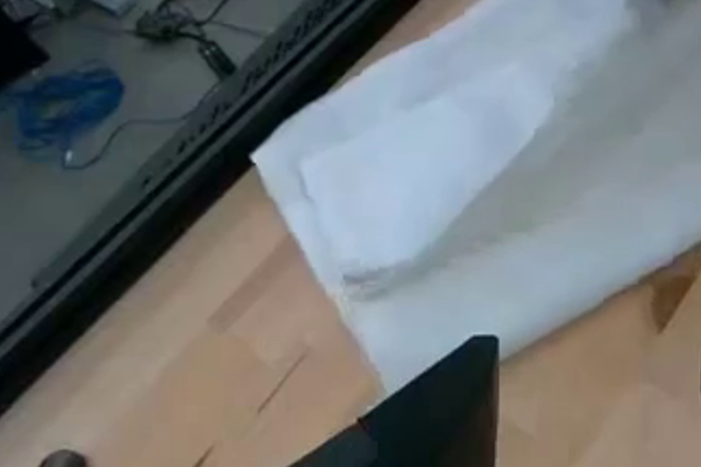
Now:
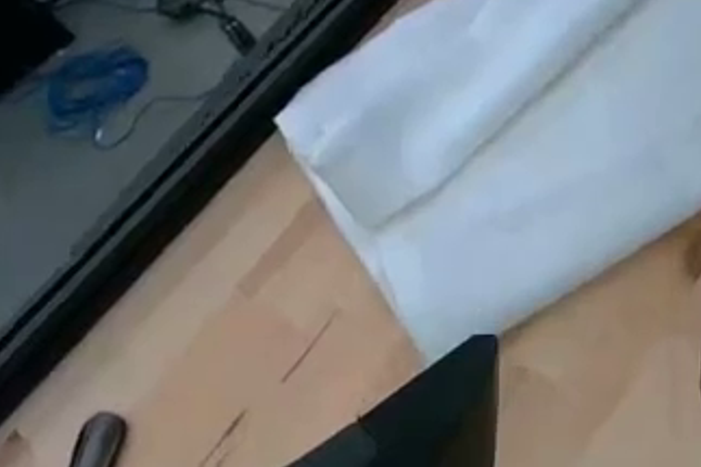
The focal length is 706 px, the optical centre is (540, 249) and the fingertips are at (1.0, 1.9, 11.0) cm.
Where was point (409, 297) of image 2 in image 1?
[381, 338]
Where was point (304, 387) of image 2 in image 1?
[274, 424]
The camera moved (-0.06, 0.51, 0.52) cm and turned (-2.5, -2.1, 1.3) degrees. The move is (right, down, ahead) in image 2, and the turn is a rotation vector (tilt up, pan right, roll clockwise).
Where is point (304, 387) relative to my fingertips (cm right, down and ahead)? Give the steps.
In image 1: (274, 424)
Lens distortion: small
Without the rotation = (274, 424) rotated by (2.5, 2.1, -1.3) degrees = (309, 395)
Shift in y = 395 - 387 = 8 px, too small to triangulate
Estimated depth ≈ 27.5 cm
Right of the camera = (x - centre x) * depth / focal length = (304 - 540) * 27.5 / 706 = -9.2 cm
Down from the camera = (y - centre y) * depth / focal length = (387 - 249) * 27.5 / 706 = 5.4 cm
From the fingertips = (right, down, depth) - fingertips = (-9.2, 5.4, 27.5) - (1.0, 1.9, 11.0) = (-10.2, 3.5, 16.5) cm
If I closed now, would that point be between the fingertips? no
